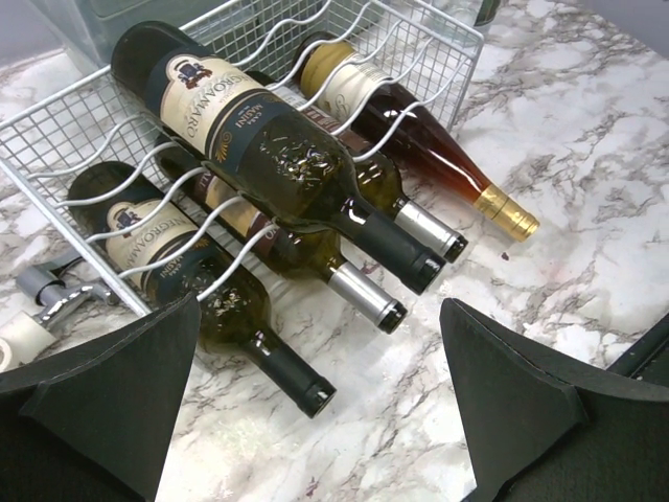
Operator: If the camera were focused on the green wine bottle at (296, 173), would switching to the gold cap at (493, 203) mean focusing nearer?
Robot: no
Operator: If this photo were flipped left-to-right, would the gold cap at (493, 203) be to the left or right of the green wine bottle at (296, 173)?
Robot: left
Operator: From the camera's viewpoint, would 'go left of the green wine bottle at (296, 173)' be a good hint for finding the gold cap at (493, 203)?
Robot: no
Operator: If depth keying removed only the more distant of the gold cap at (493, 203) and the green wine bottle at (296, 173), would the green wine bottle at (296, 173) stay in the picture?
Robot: yes
